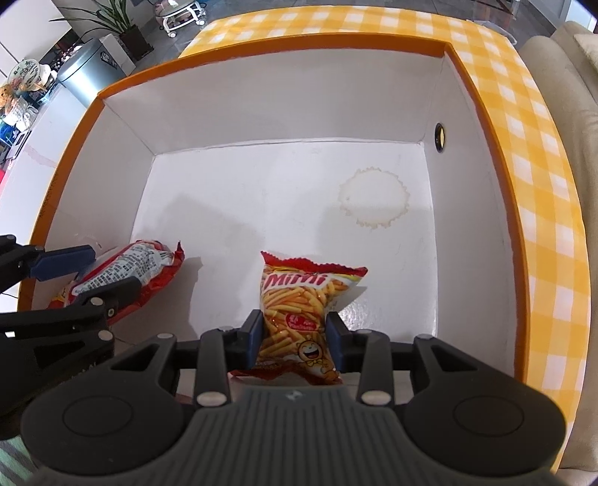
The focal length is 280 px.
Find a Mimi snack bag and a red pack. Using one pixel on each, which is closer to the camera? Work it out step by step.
Mimi snack bag: at (302, 306), depth ~ 13.6 cm
Red pack: at (138, 268), depth ~ 16.7 cm
Comparison: 13.6 < 16.7
Closer to the camera: Mimi snack bag
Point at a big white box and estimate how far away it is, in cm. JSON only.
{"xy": [262, 101], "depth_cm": 20.3}
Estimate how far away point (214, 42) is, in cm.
35.5
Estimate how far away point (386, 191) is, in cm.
22.0
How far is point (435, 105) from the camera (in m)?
0.17
